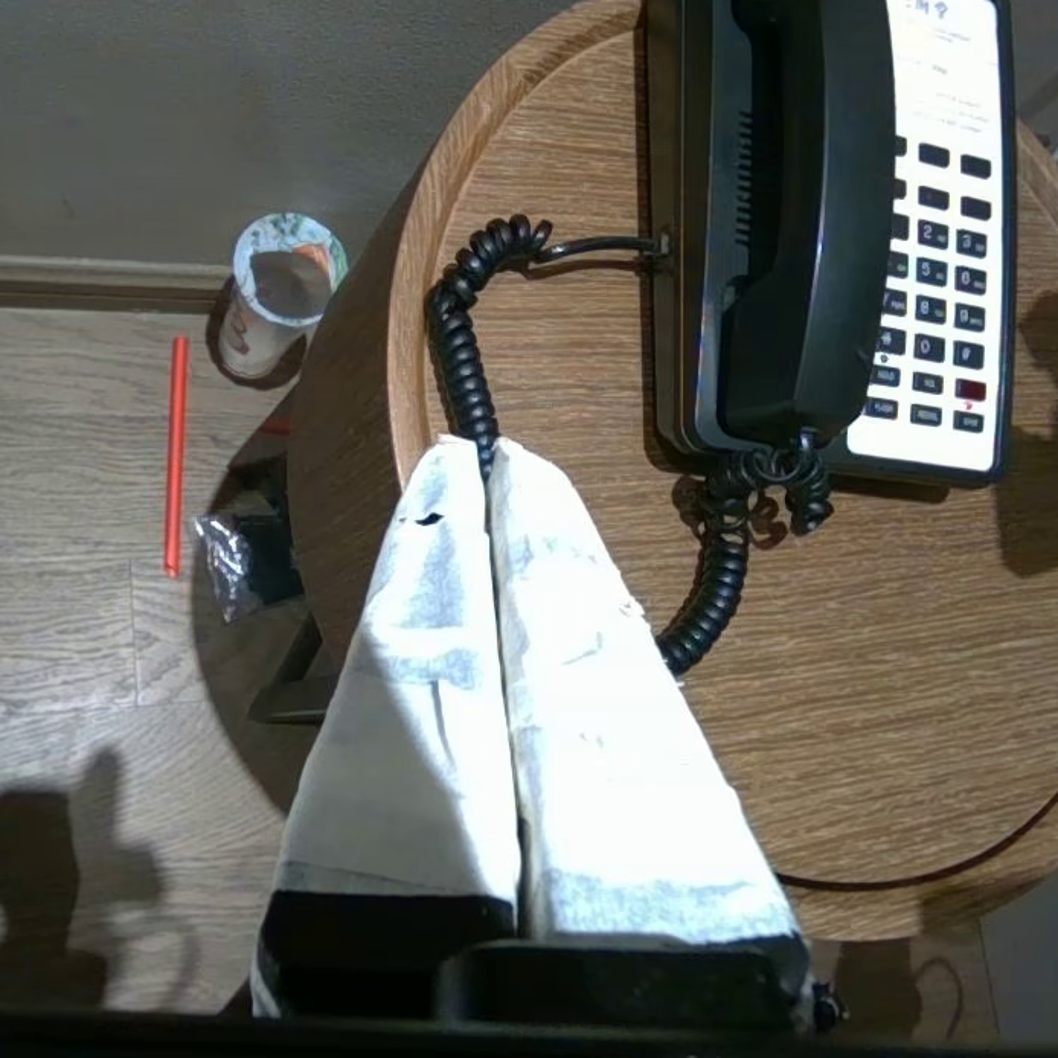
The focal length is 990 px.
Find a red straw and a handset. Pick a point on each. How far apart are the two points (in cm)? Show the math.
Red straw: pixel (180, 346), depth ~ 94.1 cm
Handset: pixel (810, 11), depth ~ 33.2 cm
Gap in the image plane ~ 34.2 cm
Depth gap = 94.1 - 33.2 = 60.9 cm
Distance = sqrt(gap in the image plane**2 + depth gap**2) = sqrt(34.2**2 + 60.9**2) = 69.8 cm
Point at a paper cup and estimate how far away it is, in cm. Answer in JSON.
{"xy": [288, 255], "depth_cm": 80.0}
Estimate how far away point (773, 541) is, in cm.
38.8
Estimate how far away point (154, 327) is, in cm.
93.6
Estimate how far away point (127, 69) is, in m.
0.592
